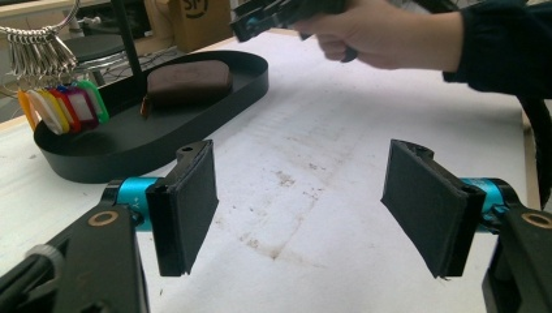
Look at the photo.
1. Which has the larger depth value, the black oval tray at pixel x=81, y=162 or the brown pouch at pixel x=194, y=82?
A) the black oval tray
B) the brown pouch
B
